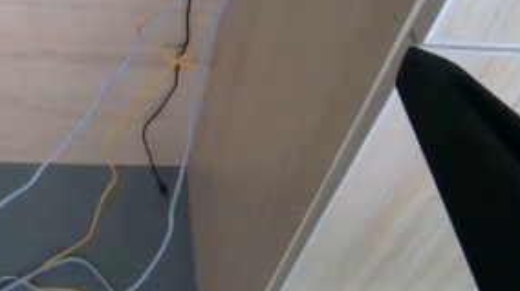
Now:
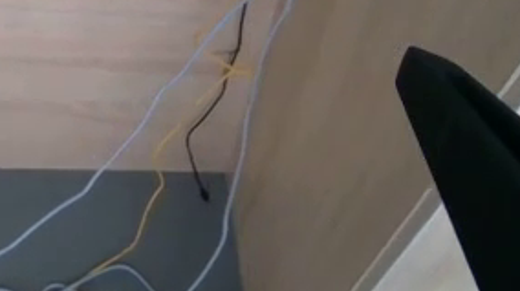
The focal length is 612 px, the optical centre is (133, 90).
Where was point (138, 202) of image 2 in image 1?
[91, 195]
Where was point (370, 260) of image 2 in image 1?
[287, 248]
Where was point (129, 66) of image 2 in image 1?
[80, 58]
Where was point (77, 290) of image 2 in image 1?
[30, 281]
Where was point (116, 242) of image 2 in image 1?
[71, 234]
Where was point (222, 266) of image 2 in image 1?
[174, 259]
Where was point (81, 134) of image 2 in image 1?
[38, 126]
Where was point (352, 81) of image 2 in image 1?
[275, 70]
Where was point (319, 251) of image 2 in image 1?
[250, 241]
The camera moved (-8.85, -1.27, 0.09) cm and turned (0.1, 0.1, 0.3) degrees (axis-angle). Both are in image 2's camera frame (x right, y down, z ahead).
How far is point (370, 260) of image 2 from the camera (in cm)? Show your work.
In image 1: (287, 248)
Lens distortion: small
Corrected for the turn = (287, 248) rotated by (-0.1, -0.1, -0.3) degrees = (287, 248)
Parallax in x = 287 - 370 = -83 px
Pixels from centre = 287 - 133 = 154 px
Depth = (focal length * move right - pixels from centre * move ahead) / parallax = (612 * (-8.85) - 154 * 0.09) / (-83) = (-5416.2 - 13.86) / (-83) = -5430.06 / (-83) = 65.4 cm
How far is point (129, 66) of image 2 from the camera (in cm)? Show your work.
In image 1: (80, 58)
Lens distortion: small
Corrected for the turn = (80, 58) rotated by (-0.1, -0.1, -0.3) degrees = (79, 59)
Parallax in x = 79 - 129 = -50 px
Pixels from centre = 79 - 133 = -54 px
Depth = (focal length * move right - pixels from centre * move ahead) / parallax = (612 * (-8.85) - (-54) * 0.09) / (-50) = (-5416.2 - (-4.86)) / (-50) = -5411.34 / (-50) = 108.2 cm
